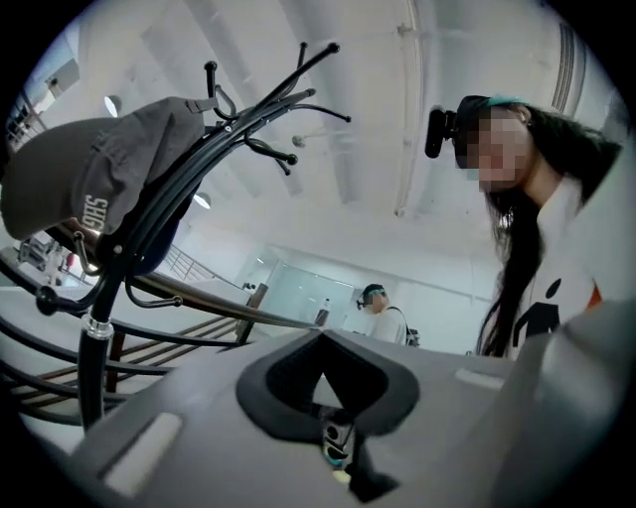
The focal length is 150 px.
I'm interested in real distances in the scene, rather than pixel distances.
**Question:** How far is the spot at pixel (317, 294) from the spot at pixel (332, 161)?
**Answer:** ~3.46 metres

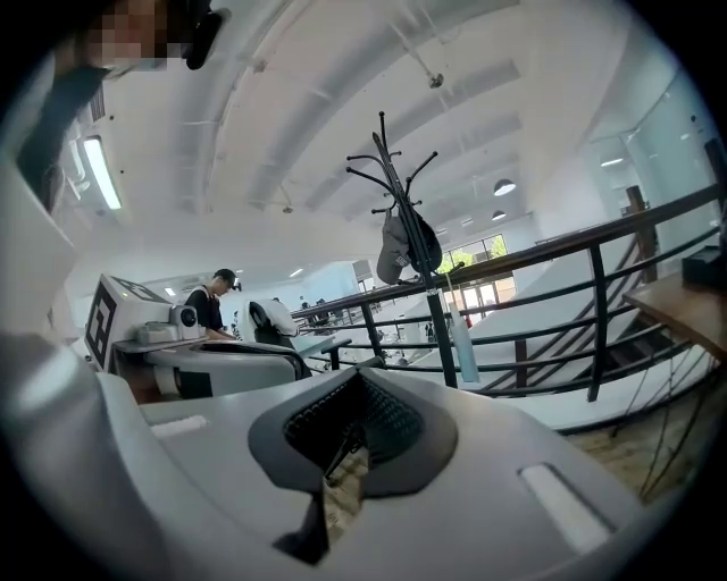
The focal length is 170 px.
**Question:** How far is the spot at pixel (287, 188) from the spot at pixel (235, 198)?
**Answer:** ~1.11 metres

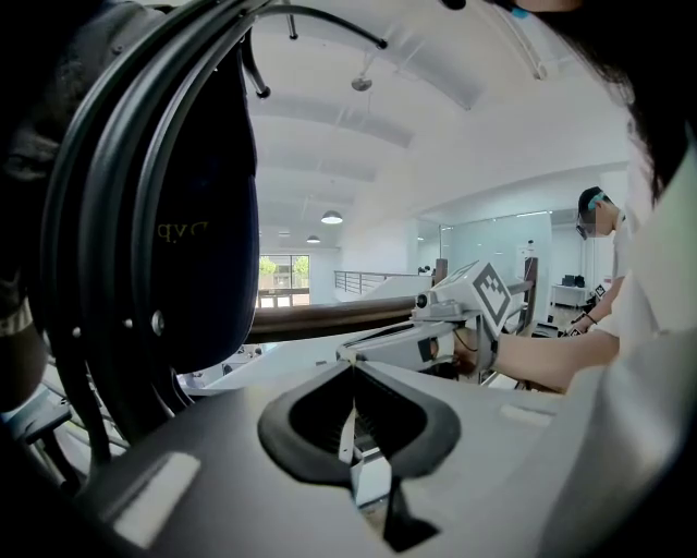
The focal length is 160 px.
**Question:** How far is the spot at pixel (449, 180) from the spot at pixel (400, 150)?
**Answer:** ~1.41 metres

